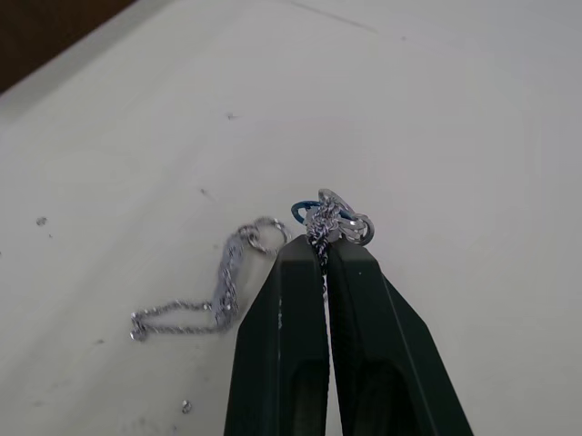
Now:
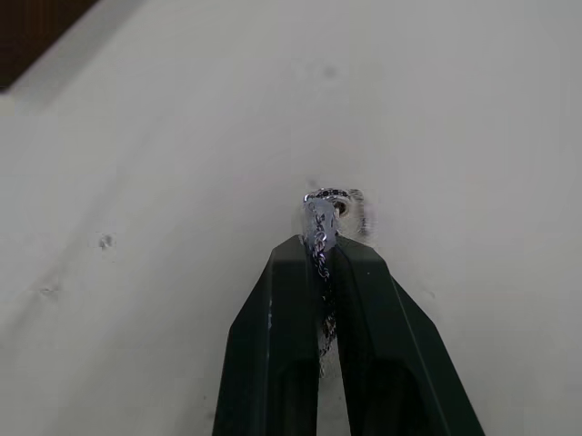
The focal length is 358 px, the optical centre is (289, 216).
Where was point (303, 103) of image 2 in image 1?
[206, 125]
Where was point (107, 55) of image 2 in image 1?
[63, 78]
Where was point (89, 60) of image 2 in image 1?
[47, 79]
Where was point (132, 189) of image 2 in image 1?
[63, 174]
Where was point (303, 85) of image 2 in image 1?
[209, 113]
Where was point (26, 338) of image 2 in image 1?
out of view
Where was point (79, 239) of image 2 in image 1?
[14, 206]
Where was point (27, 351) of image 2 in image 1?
out of view
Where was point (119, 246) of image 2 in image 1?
[45, 213]
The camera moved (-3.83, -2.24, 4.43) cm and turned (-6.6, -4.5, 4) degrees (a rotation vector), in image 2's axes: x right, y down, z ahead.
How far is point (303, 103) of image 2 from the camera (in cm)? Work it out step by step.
In image 1: (206, 125)
Lens distortion: small
Corrected for the turn = (206, 125) rotated by (6.6, 4.5, -4) degrees = (225, 87)
Disparity in x = 225 - 303 = -78 px
Pixels from centre = 225 - 289 = -64 px
Depth = (focal length * move right - pixels from centre * move ahead) / disparity = (358 * (-3.83) - (-64) * 4.43) / (-78) = (-1371.14 - (-283.52)) / (-78) = -1087.62 / (-78) = 13.9 cm
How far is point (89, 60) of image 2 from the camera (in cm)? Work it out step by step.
In image 1: (47, 79)
Lens distortion: small
Corrected for the turn = (47, 79) rotated by (6.6, 4.5, -4) degrees = (65, 54)
Disparity in x = 65 - 89 = -24 px
Pixels from centre = 65 - 289 = -224 px
Depth = (focal length * move right - pixels from centre * move ahead) / disparity = (358 * (-3.83) - (-224) * 4.43) / (-24) = (-1371.14 - (-992.32)) / (-24) = -378.82 / (-24) = 15.8 cm
